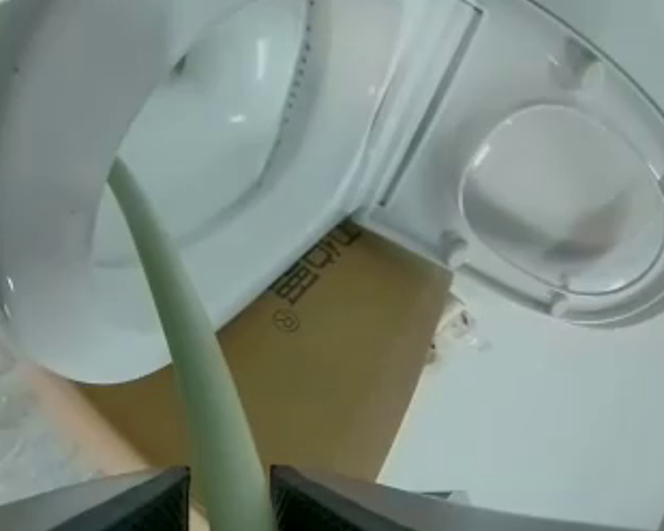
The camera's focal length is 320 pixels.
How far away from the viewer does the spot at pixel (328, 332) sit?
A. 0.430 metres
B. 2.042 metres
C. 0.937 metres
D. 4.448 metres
A. 0.430 metres
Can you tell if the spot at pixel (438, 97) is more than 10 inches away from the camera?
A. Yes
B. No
A. Yes
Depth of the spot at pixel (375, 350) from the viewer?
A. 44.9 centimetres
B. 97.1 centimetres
A. 44.9 centimetres
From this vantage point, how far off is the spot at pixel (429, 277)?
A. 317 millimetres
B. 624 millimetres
B. 624 millimetres
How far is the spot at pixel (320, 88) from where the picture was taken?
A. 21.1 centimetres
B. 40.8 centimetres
B. 40.8 centimetres
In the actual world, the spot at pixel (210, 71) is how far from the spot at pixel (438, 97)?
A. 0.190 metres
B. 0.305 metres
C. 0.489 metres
B. 0.305 metres
